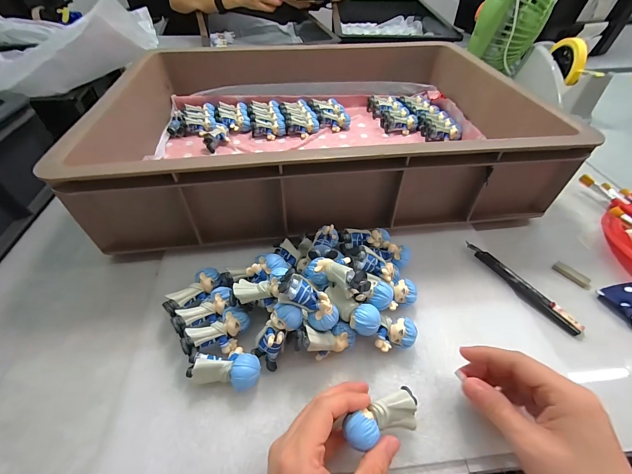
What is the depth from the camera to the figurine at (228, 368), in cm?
26.0
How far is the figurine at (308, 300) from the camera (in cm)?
25.4
